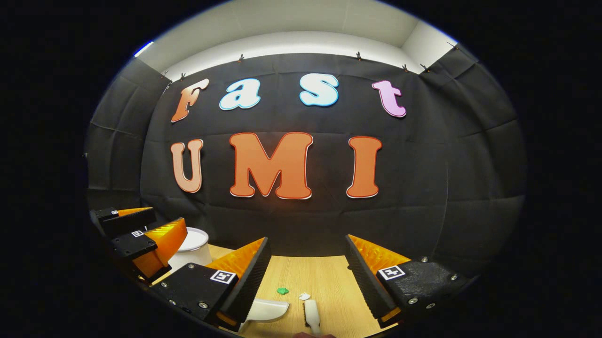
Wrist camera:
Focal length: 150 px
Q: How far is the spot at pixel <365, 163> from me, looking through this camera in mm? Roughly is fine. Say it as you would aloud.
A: Five hundred eighty-five millimetres.
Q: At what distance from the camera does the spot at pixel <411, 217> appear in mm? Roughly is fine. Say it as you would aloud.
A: Six hundred millimetres.
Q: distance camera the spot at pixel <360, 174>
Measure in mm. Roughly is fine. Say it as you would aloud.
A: Five hundred eighty-seven millimetres.
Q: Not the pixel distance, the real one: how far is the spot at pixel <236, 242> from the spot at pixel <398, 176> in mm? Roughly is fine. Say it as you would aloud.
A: Eight hundred forty-seven millimetres.
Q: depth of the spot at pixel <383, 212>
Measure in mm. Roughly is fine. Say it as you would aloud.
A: Five hundred ninety-eight millimetres.
